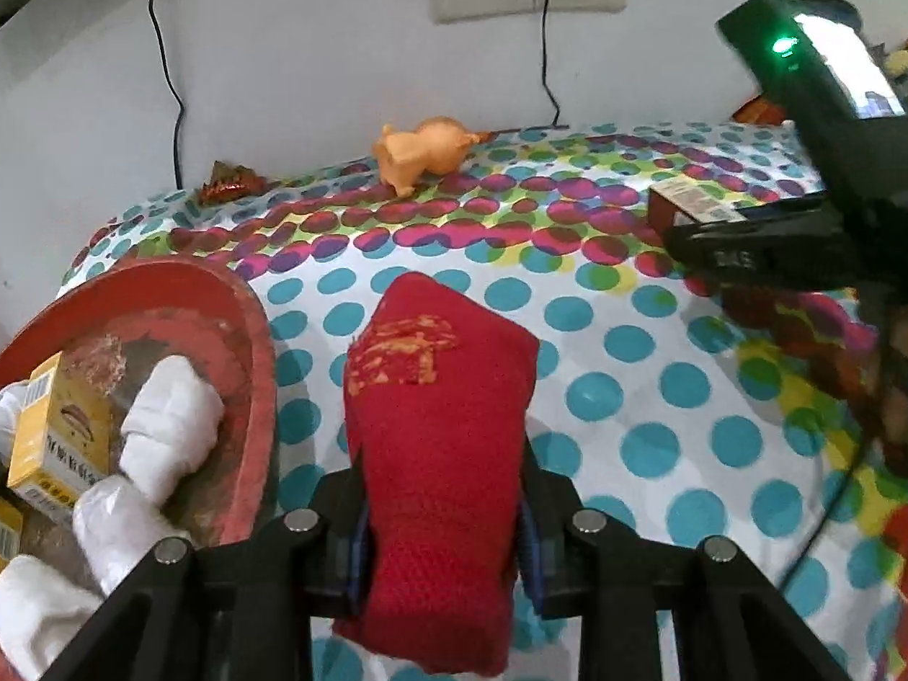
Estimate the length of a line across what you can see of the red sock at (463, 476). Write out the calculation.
True span ≈ 3.3 cm
Edges: (362, 466), (519, 482)
Span in pixels = sqrt((519 - 362)^2 + (482 - 466)^2) = 158 px
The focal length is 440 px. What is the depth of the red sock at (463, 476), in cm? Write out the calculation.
Depth = focal length * true span / span in pixels = 440 * 3.3 / 158 = 9.2 cm
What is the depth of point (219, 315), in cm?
24.7
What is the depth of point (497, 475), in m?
0.086
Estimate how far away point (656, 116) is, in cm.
36.8
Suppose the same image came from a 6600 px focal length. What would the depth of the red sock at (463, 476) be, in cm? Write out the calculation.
Depth = focal length * true span / span in pixels = 6600 * 3.3 / 158 = 137.8 cm
